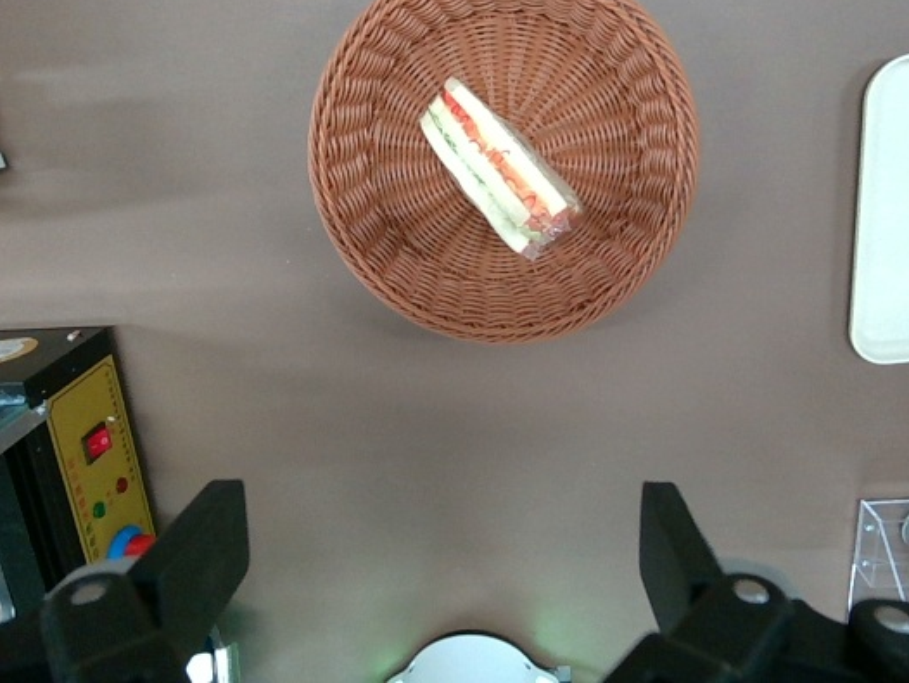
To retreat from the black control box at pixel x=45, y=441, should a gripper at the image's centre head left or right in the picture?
right
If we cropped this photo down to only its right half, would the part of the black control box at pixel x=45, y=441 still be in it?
no
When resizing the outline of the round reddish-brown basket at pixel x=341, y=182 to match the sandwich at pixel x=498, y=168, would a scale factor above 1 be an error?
yes
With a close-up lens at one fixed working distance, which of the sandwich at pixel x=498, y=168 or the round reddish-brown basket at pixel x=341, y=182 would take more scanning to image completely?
the round reddish-brown basket
